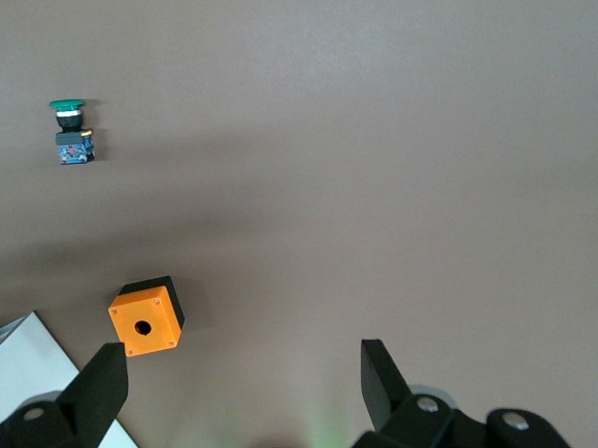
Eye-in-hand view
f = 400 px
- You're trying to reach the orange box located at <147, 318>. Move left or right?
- left
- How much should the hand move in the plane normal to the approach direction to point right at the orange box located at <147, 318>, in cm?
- left by 14.6cm / down by 13.2cm
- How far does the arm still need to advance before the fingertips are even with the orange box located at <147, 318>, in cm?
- 34.3cm
